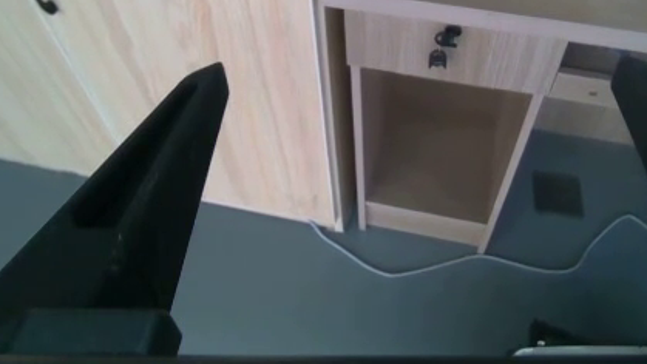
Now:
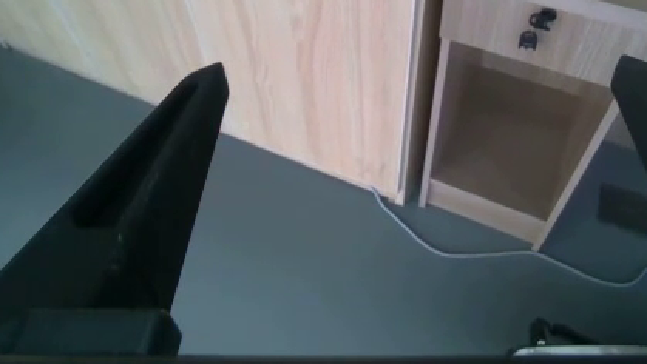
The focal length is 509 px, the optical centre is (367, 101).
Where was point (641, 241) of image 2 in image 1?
[578, 222]
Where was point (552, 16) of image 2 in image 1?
[456, 32]
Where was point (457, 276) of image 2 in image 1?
[408, 295]
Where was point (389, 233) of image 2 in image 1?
[333, 264]
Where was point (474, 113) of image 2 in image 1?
[400, 125]
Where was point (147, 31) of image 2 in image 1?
[30, 97]
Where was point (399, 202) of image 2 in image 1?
[338, 230]
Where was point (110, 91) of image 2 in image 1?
[3, 163]
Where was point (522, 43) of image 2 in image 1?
[432, 62]
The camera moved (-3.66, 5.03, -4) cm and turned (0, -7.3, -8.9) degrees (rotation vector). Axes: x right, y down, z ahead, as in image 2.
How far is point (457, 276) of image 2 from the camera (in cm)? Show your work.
Same point in image 1: (408, 295)
Lens distortion: small
Without the rotation = (408, 295) rotated by (0, 7.3, 8.9) degrees = (443, 307)
Parallax in y = 307 - 276 = 31 px
Pixels from centre = 307 - 101 = 206 px
Depth = (focal length * move down - pixels from centre * move ahead) / parallax = (509 * 5.03 - 206 * (-4)) / 31 = (2560.27 - (-824)) / 31 = 3384.27 / 31 = 109.2 cm
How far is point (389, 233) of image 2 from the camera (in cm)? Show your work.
Same point in image 1: (333, 264)
Lens distortion: small
Without the rotation = (333, 264) rotated by (0, 7.3, 8.9) degrees = (373, 261)
Parallax in y = 261 - 233 = 28 px
Pixels from centre = 261 - 101 = 160 px
Depth = (focal length * move down - pixels from centre * move ahead) / parallax = (509 * 5.03 - 160 * (-4)) / 28 = (2560.27 - (-640)) / 28 = 3200.27 / 28 = 114.3 cm
